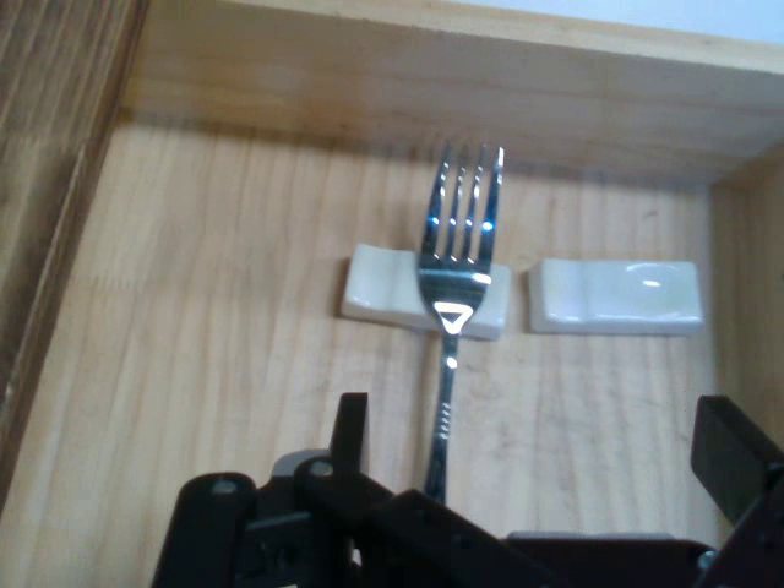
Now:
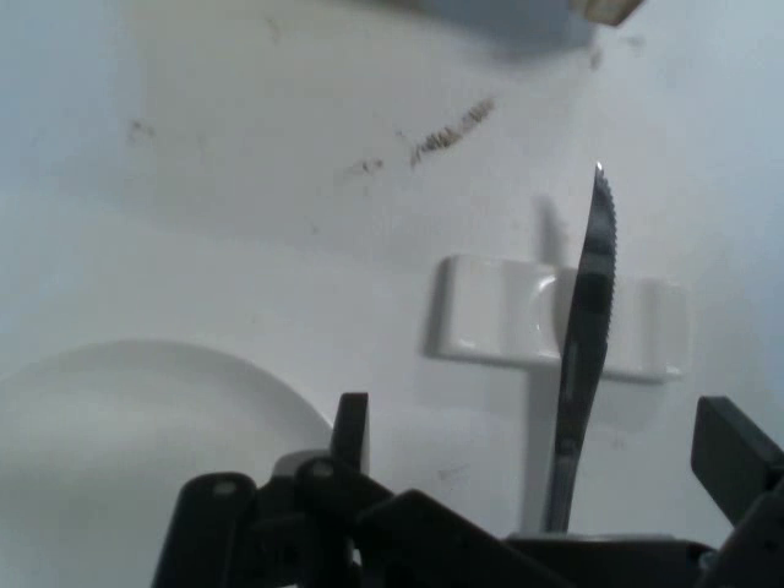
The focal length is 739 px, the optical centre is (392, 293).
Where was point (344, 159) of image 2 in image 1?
out of view
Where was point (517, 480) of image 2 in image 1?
out of view
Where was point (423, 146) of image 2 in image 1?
out of view
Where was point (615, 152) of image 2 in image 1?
out of view
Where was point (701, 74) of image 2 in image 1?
out of view
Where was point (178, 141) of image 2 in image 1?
out of view
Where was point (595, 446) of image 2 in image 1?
out of view
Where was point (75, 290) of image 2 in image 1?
out of view
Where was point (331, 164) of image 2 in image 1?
out of view
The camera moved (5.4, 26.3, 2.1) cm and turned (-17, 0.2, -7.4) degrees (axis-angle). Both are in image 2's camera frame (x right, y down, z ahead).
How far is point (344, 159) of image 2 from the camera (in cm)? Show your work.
Same point in image 1: out of view, so can't triangulate
Depth by eye ≈ 32.3 cm
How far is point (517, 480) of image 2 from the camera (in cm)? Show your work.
Same point in image 1: out of view, so can't triangulate
Depth by eye ≈ 31.9 cm
